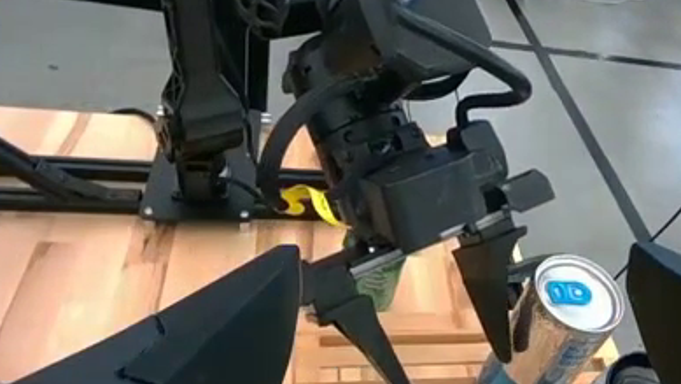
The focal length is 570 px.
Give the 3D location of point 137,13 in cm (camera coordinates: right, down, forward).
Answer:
(-88.3, -79.2, 259.9)

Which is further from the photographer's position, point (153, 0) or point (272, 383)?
point (153, 0)

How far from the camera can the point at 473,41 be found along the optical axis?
0.255m

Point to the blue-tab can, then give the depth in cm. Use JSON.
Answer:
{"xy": [562, 321], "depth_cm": 29.4}

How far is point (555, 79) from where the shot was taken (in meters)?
2.711

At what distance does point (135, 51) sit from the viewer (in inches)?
94.12

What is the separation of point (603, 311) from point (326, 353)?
19.9cm

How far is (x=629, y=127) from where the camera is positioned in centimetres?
250.4

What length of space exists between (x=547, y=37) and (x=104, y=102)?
2245 mm

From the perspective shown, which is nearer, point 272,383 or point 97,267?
point 272,383

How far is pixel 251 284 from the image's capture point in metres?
0.088

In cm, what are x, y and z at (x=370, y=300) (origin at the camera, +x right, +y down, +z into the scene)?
(1.7, 5.6, 29.8)

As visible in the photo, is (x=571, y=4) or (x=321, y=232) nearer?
(x=321, y=232)

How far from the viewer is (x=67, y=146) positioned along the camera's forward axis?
2.549ft

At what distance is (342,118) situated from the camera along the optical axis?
310mm

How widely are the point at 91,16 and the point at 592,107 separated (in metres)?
2.290

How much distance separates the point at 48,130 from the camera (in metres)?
0.795

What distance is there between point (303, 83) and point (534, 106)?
241.1 centimetres
